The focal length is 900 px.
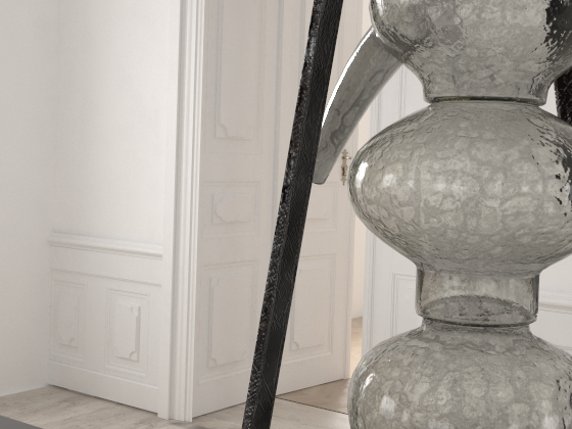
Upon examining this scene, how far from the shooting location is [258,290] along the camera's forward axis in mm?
4673

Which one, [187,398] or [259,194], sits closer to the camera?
[187,398]

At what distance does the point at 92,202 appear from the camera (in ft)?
15.4

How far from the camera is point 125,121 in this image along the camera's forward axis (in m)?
4.53

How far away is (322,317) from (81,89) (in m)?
1.77

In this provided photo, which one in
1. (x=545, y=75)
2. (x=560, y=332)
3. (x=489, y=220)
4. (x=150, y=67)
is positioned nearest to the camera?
(x=489, y=220)

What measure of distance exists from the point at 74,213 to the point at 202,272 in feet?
2.89

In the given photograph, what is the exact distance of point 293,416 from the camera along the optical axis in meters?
4.42

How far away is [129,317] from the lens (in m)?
4.52

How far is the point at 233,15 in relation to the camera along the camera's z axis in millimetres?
4368

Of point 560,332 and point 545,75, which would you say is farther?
point 560,332

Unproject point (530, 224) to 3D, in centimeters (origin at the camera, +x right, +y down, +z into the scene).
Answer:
(8, 0, 31)

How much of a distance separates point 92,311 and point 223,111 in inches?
49.1

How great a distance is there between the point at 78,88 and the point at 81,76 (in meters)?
0.07

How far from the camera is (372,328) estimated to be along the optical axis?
4317mm

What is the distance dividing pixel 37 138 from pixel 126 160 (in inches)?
22.4

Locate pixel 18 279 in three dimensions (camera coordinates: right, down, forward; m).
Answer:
(-1.37, 0.33, 4.75)

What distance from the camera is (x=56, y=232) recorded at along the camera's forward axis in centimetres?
489

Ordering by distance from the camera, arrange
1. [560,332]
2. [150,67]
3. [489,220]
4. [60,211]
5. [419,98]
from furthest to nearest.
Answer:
[60,211], [150,67], [419,98], [560,332], [489,220]

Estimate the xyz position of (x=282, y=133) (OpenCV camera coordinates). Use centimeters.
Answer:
(-2, -42, 469)

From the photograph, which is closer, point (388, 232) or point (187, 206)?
point (388, 232)

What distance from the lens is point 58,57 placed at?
4.84 metres

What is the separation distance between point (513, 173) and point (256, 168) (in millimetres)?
4303
